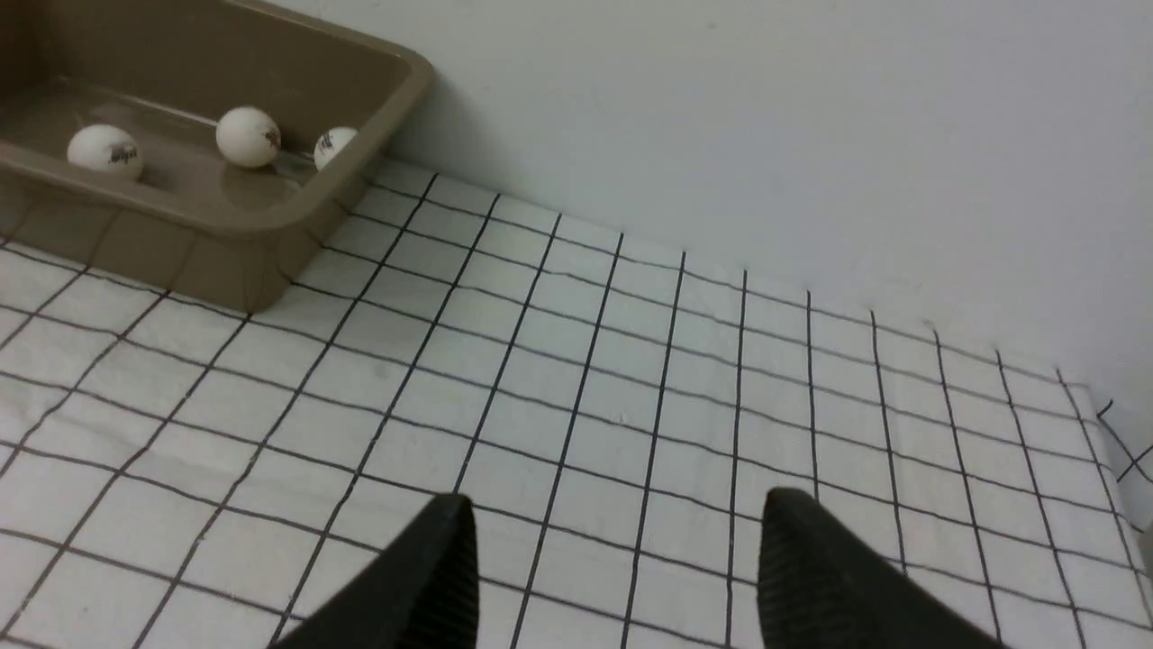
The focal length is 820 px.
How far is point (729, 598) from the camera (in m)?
0.390
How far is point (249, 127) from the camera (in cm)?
54.3
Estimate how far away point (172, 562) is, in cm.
34.9
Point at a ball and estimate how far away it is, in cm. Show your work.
Position in the image: (246, 127)
Endpoints: (248, 106), (248, 168)
Size in the image = 168 − 106 = 62 px
Actual size ≈ 4.0 cm
Distance = focal length × actual size / size in the image = 820 × 4.0 / 62 = 52.9 cm
